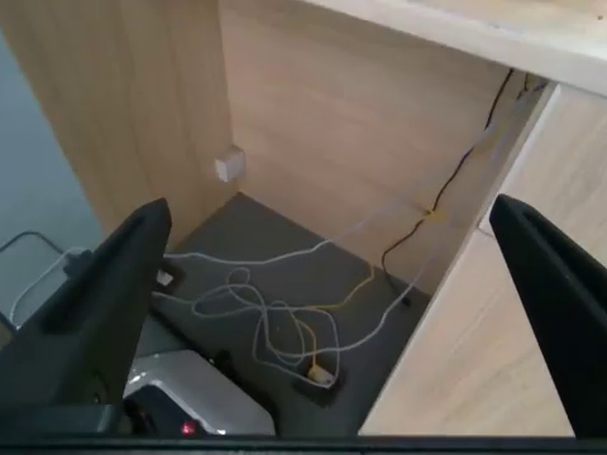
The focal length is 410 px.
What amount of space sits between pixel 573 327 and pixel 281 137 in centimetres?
112.8

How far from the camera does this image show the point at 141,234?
104 mm

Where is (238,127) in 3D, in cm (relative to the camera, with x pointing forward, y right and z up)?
(126.6, -19.7, 30.4)

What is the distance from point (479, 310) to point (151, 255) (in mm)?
398

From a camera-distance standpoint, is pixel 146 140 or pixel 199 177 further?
pixel 199 177

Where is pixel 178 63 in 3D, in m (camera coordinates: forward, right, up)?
(0.998, -0.299, 0.394)

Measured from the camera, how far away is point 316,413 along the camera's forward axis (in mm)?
1060

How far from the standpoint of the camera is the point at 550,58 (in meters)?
0.234

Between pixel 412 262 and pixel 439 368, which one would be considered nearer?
pixel 439 368

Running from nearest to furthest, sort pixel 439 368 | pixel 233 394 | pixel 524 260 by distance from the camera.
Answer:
1. pixel 524 260
2. pixel 439 368
3. pixel 233 394

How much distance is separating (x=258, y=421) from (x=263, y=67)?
2.804ft

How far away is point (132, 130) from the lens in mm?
989

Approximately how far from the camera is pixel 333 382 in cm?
109.5

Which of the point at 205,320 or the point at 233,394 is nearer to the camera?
the point at 233,394

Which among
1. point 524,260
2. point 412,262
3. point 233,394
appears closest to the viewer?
point 524,260

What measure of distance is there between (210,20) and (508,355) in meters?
0.967

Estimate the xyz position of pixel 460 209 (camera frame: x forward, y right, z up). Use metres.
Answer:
(0.968, 0.368, 0.041)

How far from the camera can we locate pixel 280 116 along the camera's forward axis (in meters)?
1.126

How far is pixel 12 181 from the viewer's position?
3.647 ft

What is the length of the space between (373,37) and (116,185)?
0.695 meters

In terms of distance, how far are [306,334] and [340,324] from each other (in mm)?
102

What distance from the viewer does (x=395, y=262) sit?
4.001ft

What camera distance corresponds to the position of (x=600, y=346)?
81 millimetres
